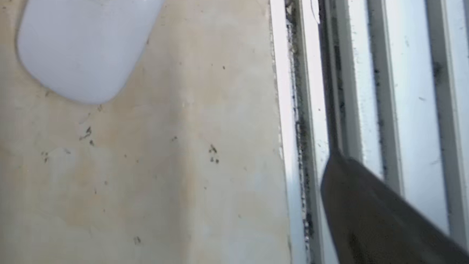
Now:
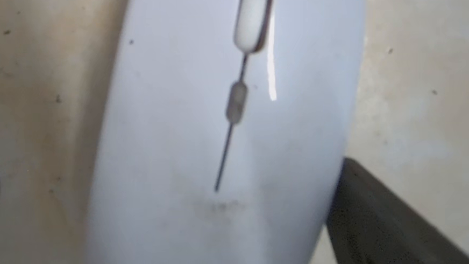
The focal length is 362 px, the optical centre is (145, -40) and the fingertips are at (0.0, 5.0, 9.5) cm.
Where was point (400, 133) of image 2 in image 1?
[210, 7]
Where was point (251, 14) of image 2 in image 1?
out of view
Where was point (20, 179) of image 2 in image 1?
out of view
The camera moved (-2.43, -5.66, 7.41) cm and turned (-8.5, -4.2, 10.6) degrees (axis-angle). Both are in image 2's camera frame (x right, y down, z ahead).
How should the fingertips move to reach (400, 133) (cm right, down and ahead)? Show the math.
Same point in image 1: (210, 7)
Lens distortion: small
Without the rotation = (210, 7) rotated by (8.5, 4.2, -10.6) degrees = (240, -62)
Parallax in y = -62 - 133 = -195 px
Pixels from centre = -62 - (-40) = -22 px
Depth = (focal length * move down - pixels from centre * move ahead) / parallax = (362 * (-5.66) - (-22) * 7.41) / (-195) = (-2048.92 - (-163.02)) / (-195) = -1885.9 / (-195) = 9.7 cm
Right of the camera ≈ 6.8 cm
Down from the camera ≈ 4.3 cm
Offset = (right, down, depth) - fingertips = (6.8, 4.3, 9.7) - (0.0, 5.0, 9.5) = (6.8, -0.7, 0.2) cm
Between the fingers? no
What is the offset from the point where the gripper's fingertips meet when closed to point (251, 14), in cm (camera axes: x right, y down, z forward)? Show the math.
Same point in image 1: out of view, so can't triangulate
Depth ≈ 7.6 cm
Right of the camera = (x - centre x) * depth / focal length = (251 - 145) * 7.6 / 362 = 2.2 cm
Down from the camera = (y - centre y) * depth / focal length = (14 - (-40)) * 7.6 / 362 = 1.1 cm
Offset = (right, down, depth) - fingertips = (2.2, 1.1, 7.6) - (0.0, 5.0, 9.5) = (2.2, -3.9, -1.9) cm
Between the fingers? no
